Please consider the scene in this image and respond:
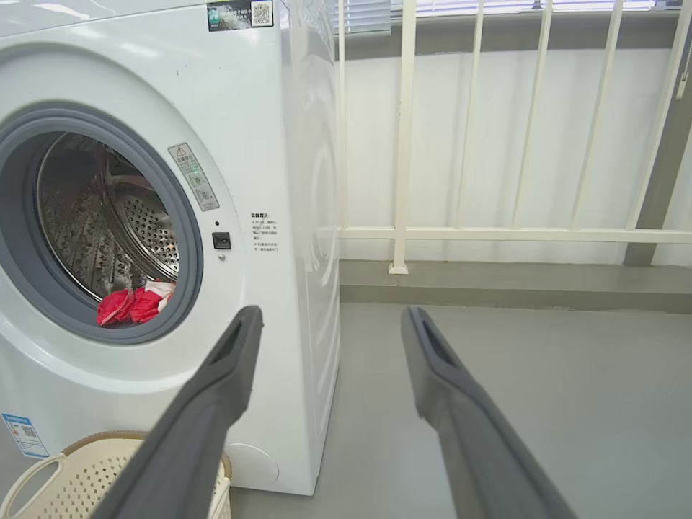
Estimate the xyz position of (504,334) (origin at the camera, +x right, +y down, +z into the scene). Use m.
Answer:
(0.436, 0.207, 1.015)

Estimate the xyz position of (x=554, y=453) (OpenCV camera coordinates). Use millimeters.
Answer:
(374, 349, 655)

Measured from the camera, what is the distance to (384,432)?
697 millimetres

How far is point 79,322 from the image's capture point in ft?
1.62

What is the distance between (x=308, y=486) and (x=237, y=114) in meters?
0.54

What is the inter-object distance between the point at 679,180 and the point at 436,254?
2.581 ft

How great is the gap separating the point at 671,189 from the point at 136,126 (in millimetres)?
1477

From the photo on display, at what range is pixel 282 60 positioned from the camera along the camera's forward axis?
333 mm

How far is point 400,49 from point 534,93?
1.367ft

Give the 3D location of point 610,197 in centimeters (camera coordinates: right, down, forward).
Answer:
(85.8, -20.2, 119.5)

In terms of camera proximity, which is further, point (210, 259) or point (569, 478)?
point (569, 478)

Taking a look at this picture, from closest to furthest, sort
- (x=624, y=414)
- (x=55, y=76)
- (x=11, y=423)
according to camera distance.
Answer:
(x=55, y=76) < (x=11, y=423) < (x=624, y=414)

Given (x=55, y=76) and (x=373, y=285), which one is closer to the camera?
(x=55, y=76)

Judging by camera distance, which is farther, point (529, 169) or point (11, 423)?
point (529, 169)

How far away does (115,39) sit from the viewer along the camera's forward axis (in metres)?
0.33

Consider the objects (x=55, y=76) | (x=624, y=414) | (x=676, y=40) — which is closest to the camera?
(x=55, y=76)

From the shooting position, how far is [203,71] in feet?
1.11

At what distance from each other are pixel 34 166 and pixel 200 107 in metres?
0.31

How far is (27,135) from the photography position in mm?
389

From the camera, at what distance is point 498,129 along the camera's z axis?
3.688 ft

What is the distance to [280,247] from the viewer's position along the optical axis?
39.8 cm

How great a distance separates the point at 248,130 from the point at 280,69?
6.6 centimetres

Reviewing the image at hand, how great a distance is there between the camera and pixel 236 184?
0.38 m
